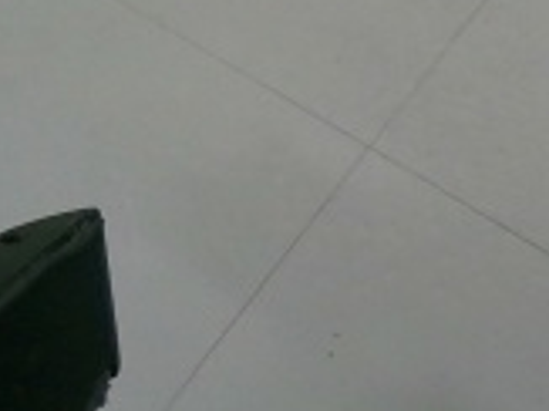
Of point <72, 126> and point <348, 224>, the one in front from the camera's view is point <348, 224>.
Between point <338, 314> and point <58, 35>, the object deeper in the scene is point <58, 35>.
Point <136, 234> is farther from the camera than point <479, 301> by 0.029 m.
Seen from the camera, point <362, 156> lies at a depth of 0.199 m.
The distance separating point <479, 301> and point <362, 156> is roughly 0.051 m.
